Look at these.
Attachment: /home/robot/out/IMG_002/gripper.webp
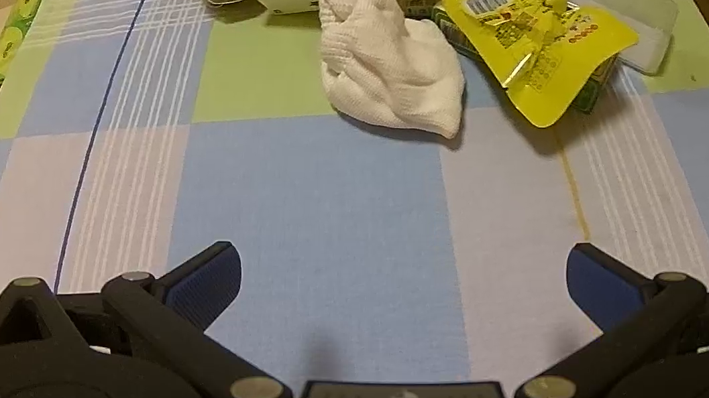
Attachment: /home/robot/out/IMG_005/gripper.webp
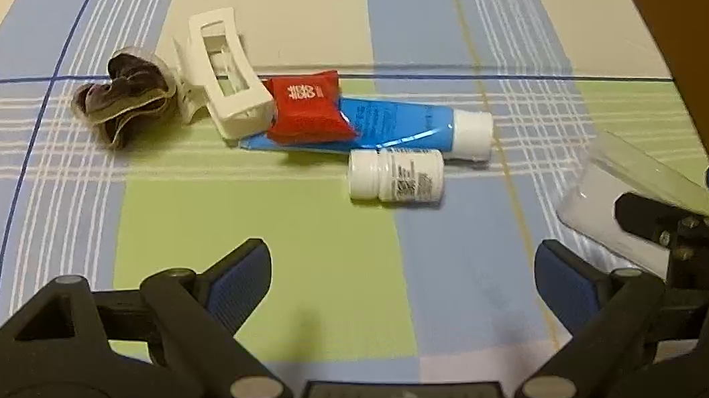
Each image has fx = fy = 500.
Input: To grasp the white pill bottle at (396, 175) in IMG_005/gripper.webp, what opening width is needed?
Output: About 2.8 centimeters
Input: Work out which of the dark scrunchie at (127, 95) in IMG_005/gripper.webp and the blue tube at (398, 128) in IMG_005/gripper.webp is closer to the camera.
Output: The dark scrunchie
